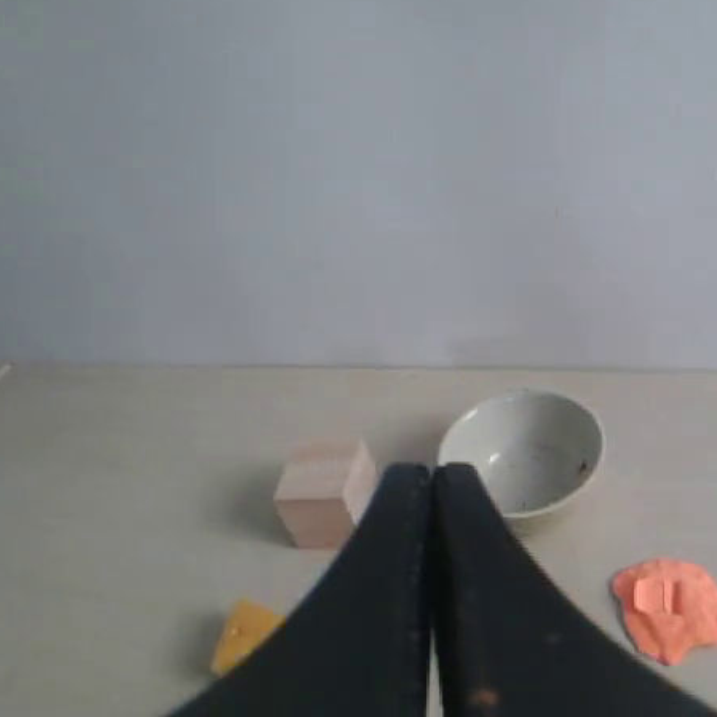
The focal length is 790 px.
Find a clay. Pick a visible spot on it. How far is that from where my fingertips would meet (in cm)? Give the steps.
Where the fingertips would meet: at (434, 523), depth ≈ 12.0 cm
Clay: at (676, 612), depth ≈ 51.0 cm
Forward = object depth − fingertip depth = 51.0 − 12.0 = 39.0 cm
Right of the fingertips ≈ 16.1 cm
Down from the fingertips ≈ 16.6 cm
Total distance = √(forward² + right² + down²) = √(39.0² + 16.1² + 16.6²) = 45.3 cm
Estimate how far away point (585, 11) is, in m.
0.520
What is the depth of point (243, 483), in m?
0.724
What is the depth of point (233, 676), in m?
0.066
